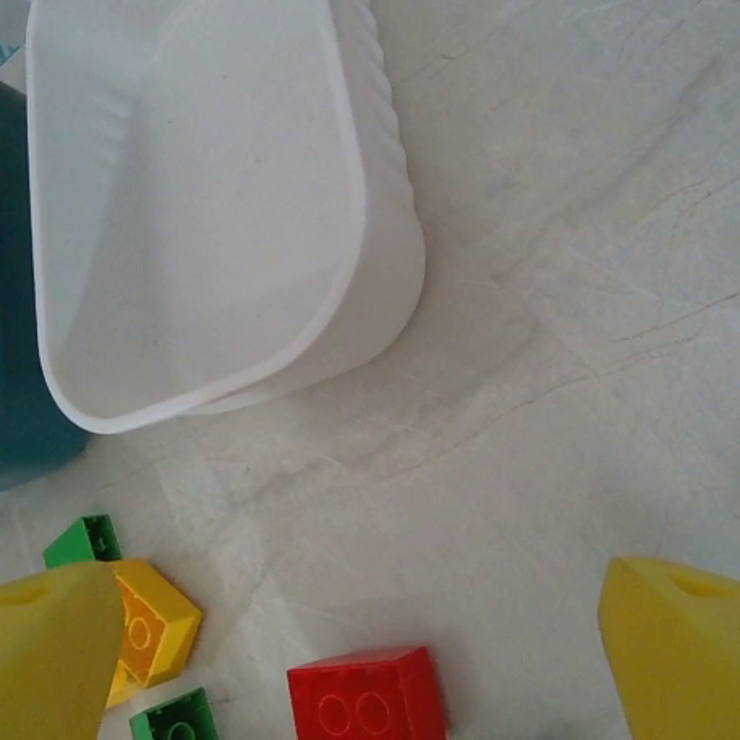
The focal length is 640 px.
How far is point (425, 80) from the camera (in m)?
0.251
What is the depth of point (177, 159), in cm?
32.4
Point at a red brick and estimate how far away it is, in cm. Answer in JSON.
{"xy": [368, 700], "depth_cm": 20.7}
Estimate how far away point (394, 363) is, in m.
0.243
